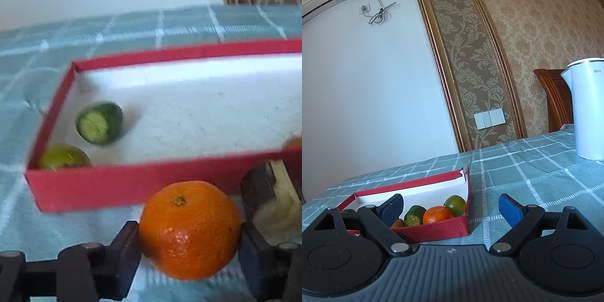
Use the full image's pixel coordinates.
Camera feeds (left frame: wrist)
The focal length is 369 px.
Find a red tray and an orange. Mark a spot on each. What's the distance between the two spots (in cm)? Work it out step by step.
Red tray: pixel (82, 192), depth ≈ 20.7 cm
Orange: pixel (189, 229), depth ≈ 12.5 cm
Offset across the image ≈ 6.3 cm
Depth offset = 20.7 - 12.5 = 8.2 cm
Distance = √(offset across the image² + depth offset²) = √(6.3² + 8.2²) = 10.3 cm
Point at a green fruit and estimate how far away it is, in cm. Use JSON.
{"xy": [62, 157], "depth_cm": 21.0}
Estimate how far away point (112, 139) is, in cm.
27.4
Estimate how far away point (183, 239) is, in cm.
12.4
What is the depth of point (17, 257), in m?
0.089
